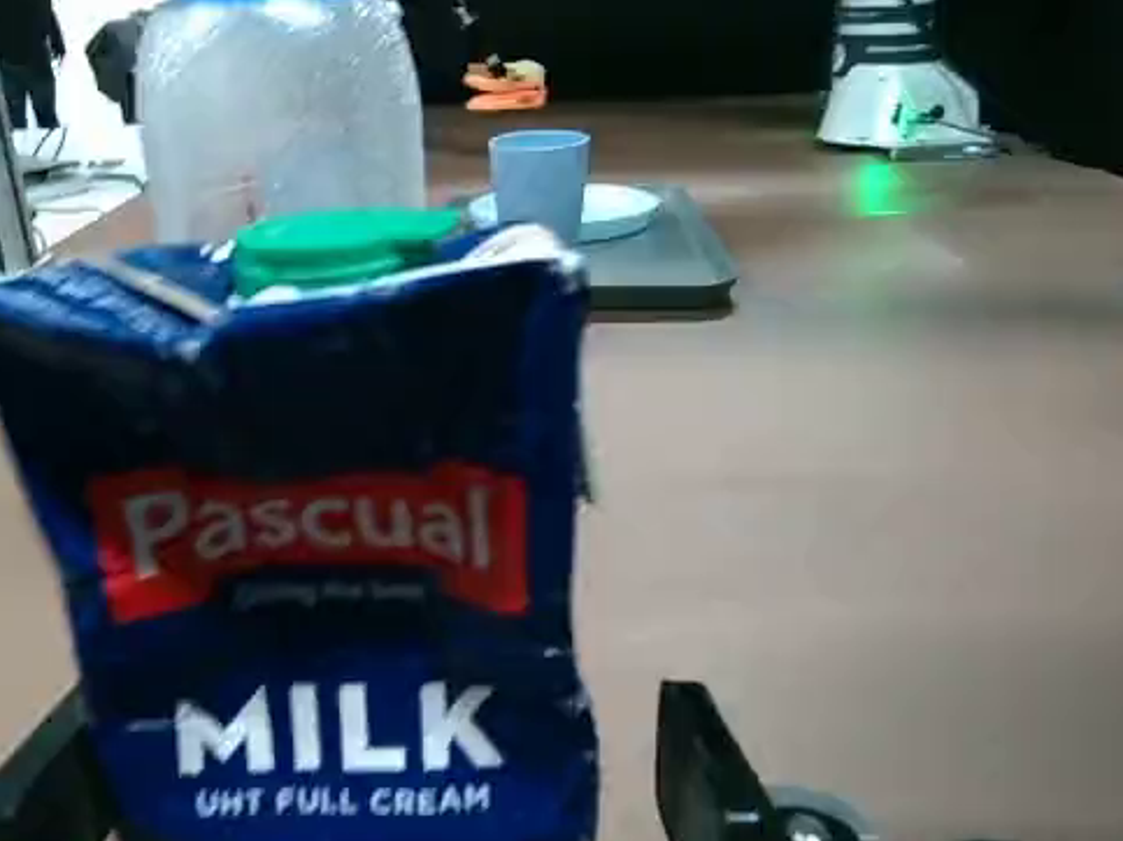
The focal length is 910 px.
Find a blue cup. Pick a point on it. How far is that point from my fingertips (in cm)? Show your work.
Where the fingertips would meet: at (398, 693), depth ≈ 15.6 cm
Blue cup: at (542, 166), depth ≈ 68.6 cm
Forward = object depth - fingertip depth = 68.6 - 15.6 = 53.0 cm
Right of the fingertips ≈ 8.2 cm
Down from the fingertips ≈ -22.9 cm
Straight-line distance = sqrt(forward^2 + right^2 + down^2) = sqrt(53.0^2 + 8.2^2 + (-22.9)^2) = 58.3 cm
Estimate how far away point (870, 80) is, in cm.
118.3
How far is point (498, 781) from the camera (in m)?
0.124
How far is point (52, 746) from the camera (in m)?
0.118
